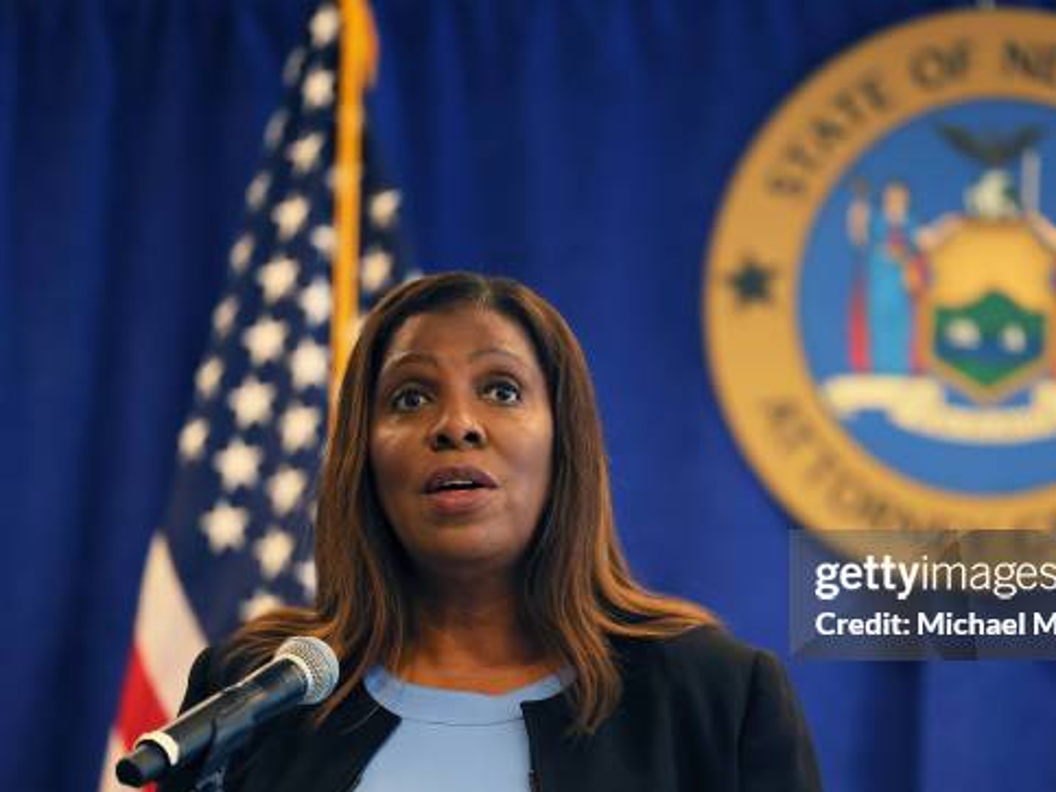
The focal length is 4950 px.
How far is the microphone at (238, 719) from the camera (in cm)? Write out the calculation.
Opposite edges: (126, 786), (332, 650)
Actual size across the view: about 18.3 cm
Size in pixels = sqrt((332 - 126)^2 + (786 - 650)^2) = 247 px
Distance from the camera = focal length * actual size / size in pixels = 4950 * 18.3 / 247 = 366.7 cm
